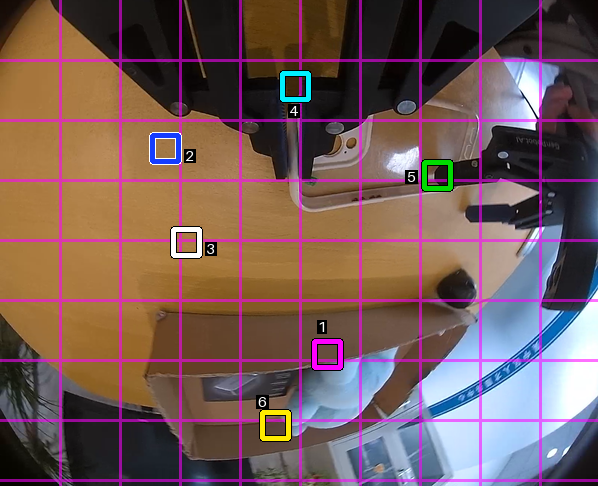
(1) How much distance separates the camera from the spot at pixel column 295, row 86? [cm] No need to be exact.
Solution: About 10 centimeters
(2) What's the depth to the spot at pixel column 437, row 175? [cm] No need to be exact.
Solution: About 14 centimeters
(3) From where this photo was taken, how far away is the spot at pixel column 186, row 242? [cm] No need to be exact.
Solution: About 15 centimeters
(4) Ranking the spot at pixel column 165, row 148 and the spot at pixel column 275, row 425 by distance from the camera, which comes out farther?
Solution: The spot at pixel column 275, row 425
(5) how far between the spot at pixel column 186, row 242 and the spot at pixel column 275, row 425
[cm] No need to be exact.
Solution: About 44 centimeters
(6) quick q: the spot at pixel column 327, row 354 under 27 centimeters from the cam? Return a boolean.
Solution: True
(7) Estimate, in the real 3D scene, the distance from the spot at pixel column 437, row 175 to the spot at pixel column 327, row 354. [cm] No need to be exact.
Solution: About 17 centimeters
